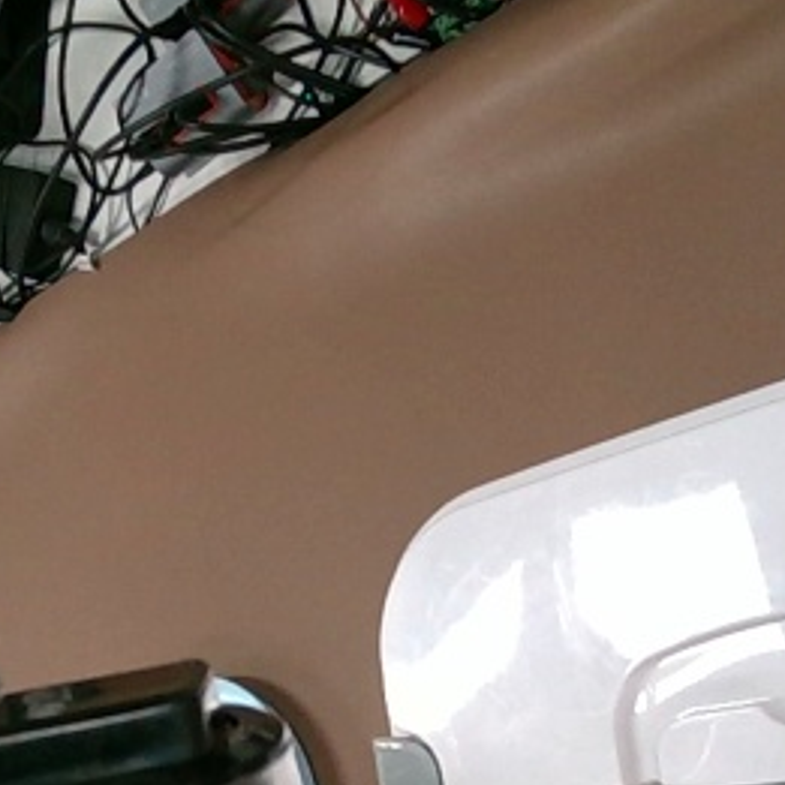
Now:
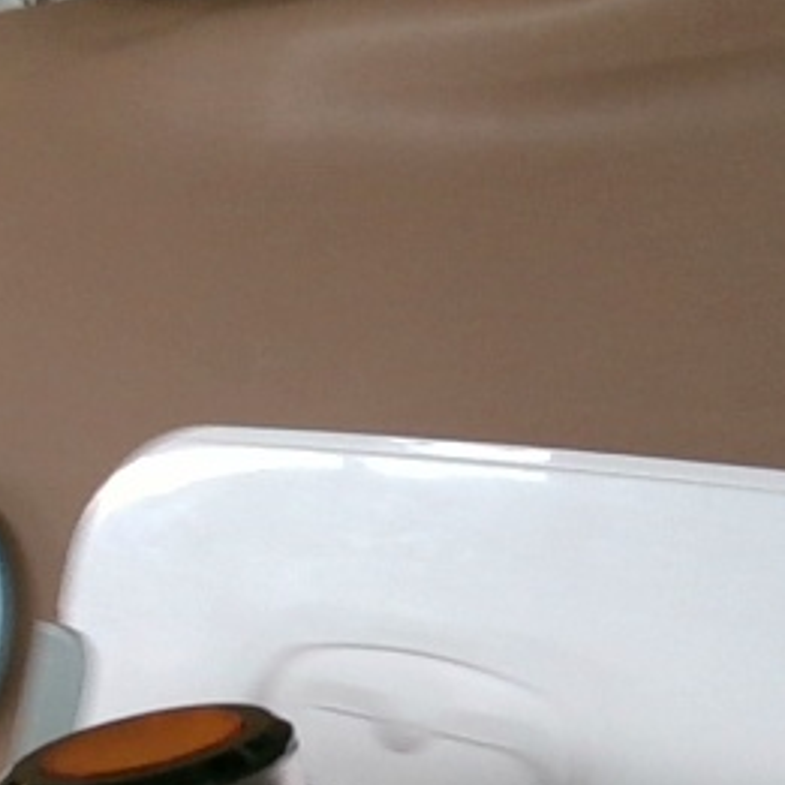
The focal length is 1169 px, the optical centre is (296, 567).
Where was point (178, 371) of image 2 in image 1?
[397, 484]
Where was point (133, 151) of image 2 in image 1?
[282, 308]
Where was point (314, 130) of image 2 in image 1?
[446, 216]
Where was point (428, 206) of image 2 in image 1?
[584, 233]
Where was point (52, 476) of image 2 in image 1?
[315, 631]
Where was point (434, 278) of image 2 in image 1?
[617, 295]
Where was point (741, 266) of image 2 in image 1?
out of view
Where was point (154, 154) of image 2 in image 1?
[303, 302]
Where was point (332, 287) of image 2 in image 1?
[518, 346]
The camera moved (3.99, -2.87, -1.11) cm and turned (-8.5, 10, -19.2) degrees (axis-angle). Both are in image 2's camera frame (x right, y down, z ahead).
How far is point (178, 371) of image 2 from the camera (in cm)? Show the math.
Same point in image 1: (397, 484)
Lens distortion: small
With the camera's turn undone = (397, 484) rotated by (8.5, -10, 19.2) degrees = (247, 314)
Disparity in x = 247 - 178 = 69 px
Pixels from centre = 247 - 296 = -49 px
Depth = (focal length * move right - pixels from centre * move ahead) / disparity = (1169 * 3.99 - (-49) * (-1.11)) / 69 = (4664.31 - 54.39) / 69 = 4609.92 / 69 = 66.8 cm
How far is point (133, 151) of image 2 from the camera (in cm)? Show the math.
Same point in image 1: (282, 308)
Lens distortion: small
With the camera's turn undone = (282, 308) rotated by (8.5, -10, 19.2) degrees = (196, 93)
Disparity in x = 196 - 133 = 63 px
Pixels from centre = 196 - 296 = -100 px
Depth = (focal length * move right - pixels from centre * move ahead) / disparity = (1169 * 3.99 - (-100) * (-1.11)) / 63 = (4664.31 - 111) / 63 = 4553.31 / 63 = 72.3 cm
